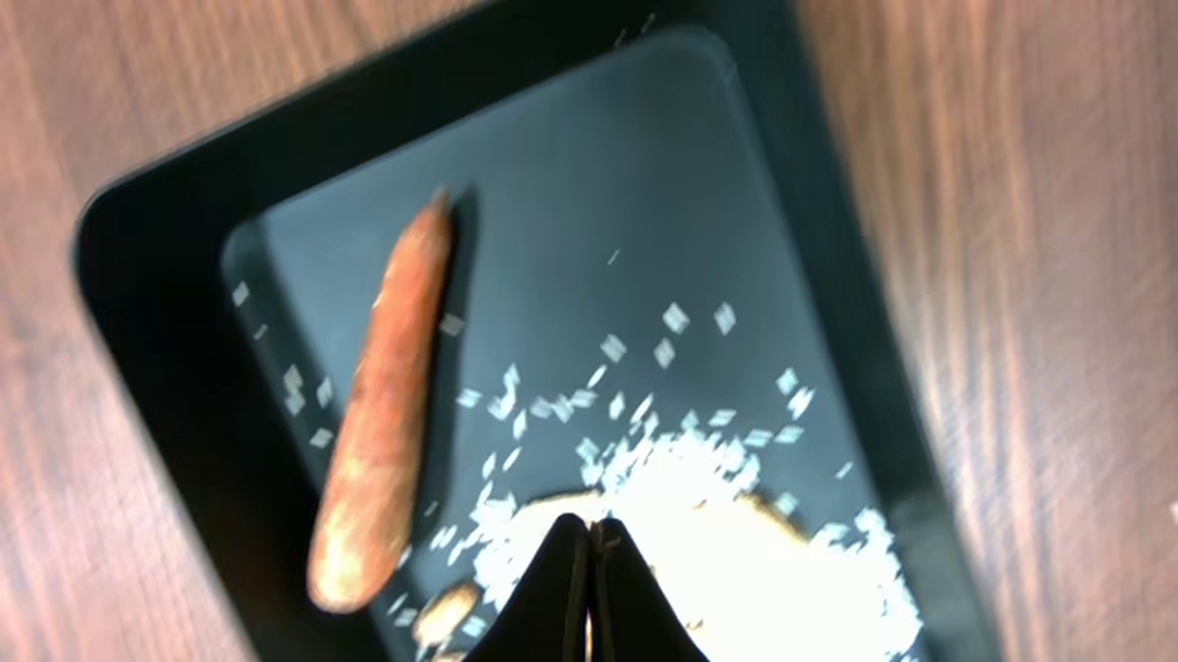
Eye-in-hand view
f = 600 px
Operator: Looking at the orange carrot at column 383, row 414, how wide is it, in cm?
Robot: about 2.2 cm
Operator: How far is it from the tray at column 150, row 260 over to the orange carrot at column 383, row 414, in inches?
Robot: about 3.1 in
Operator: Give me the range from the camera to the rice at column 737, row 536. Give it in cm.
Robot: about 18.0 cm
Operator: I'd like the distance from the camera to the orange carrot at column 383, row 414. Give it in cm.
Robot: about 17.8 cm
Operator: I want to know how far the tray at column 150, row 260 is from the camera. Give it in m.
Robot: about 0.167 m
